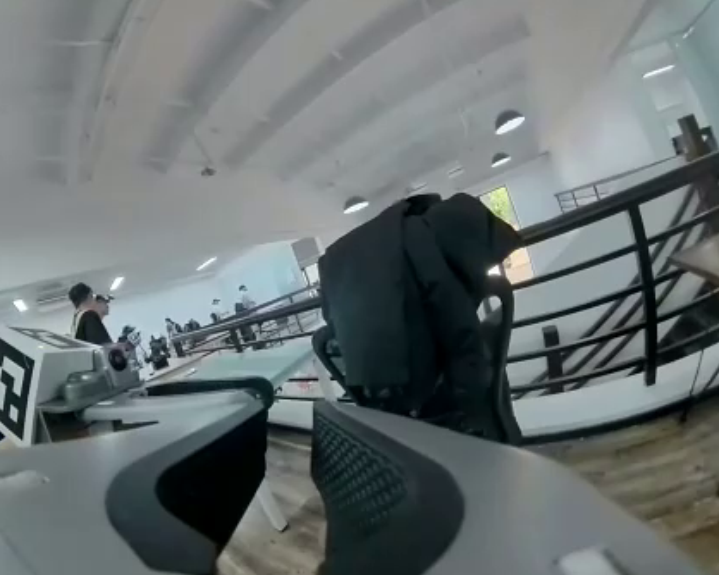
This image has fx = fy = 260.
### camera to pixel x=141, y=178 distance pls
A) 275 cm
B) 160 cm
A

### i need the depth for pixel x=255, y=202
A) 962 cm
B) 461 cm
B

### Under 160 cm from the camera, pixel x=301, y=33?
A) No
B) Yes
A

### How far does pixel x=229, y=123 lie from the point of view of this shot?
A) 895 cm
B) 300 cm
C) 518 cm
B

